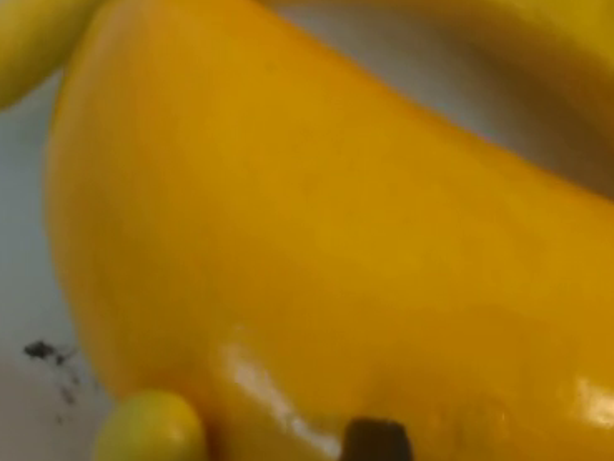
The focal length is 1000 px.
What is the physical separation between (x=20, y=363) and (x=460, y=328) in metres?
0.084

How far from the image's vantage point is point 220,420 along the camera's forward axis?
5.16 inches

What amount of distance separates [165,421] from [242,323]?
0.052 ft

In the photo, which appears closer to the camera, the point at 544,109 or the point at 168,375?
the point at 168,375

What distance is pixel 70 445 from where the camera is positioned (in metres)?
0.172

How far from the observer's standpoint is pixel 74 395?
0.564ft

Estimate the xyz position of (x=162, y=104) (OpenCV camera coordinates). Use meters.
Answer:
(-0.019, -0.016, 0.133)

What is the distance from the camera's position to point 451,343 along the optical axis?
12.2 cm

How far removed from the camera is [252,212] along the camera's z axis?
0.129 meters

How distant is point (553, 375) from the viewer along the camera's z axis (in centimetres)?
12.0

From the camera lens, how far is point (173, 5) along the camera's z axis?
13.4 centimetres

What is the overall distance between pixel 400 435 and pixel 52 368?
0.279ft

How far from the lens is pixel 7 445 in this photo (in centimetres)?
17.2

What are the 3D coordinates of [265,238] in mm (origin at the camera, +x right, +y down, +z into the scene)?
(-5, 1, 128)

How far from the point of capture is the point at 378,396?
0.122 m

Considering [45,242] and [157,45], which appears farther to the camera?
[45,242]

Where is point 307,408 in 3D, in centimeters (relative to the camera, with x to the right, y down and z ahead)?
(0.0, 2.2, 12.5)

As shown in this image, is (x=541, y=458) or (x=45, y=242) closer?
(x=541, y=458)

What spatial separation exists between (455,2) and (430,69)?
27 mm

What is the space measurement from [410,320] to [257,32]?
0.043 metres
